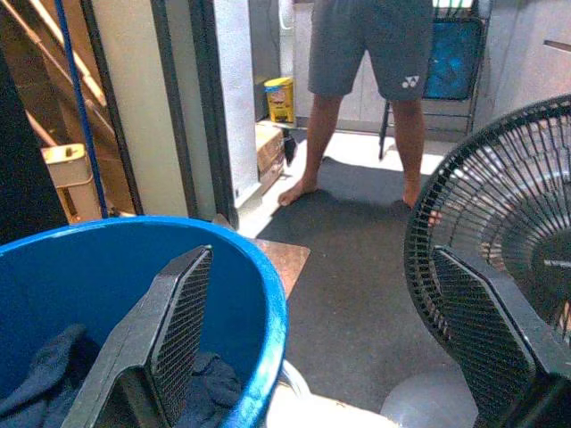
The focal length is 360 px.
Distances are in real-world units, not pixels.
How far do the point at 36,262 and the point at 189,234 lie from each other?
14.3 cm

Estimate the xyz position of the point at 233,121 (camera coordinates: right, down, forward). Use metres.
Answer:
(-0.169, -0.289, 1.170)

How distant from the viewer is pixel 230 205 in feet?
4.064

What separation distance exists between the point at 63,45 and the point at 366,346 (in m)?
1.305

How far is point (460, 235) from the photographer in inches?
15.73

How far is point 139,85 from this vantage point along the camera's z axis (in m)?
0.995

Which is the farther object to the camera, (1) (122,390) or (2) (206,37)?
(2) (206,37)

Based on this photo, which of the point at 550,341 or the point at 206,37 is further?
the point at 206,37

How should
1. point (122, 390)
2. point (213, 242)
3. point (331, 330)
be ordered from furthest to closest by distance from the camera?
1. point (331, 330)
2. point (213, 242)
3. point (122, 390)

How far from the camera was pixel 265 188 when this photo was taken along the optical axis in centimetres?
153.9

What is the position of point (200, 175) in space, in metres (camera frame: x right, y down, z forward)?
(-0.271, -0.112, 1.145)

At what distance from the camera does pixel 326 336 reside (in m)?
0.889

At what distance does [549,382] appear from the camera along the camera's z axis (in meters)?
0.067

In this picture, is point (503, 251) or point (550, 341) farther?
point (503, 251)

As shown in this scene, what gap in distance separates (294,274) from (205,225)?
77.3 cm

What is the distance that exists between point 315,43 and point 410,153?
520 mm

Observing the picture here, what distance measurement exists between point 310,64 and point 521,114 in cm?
101.4

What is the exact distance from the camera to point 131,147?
3.714 ft

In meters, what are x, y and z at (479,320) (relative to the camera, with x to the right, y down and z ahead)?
(0.046, 0.026, 0.084)

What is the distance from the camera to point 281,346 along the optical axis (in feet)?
0.676

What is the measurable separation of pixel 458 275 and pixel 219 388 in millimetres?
311

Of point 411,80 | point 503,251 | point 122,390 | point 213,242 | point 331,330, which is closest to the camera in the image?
point 122,390

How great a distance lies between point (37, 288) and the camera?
0.337 meters
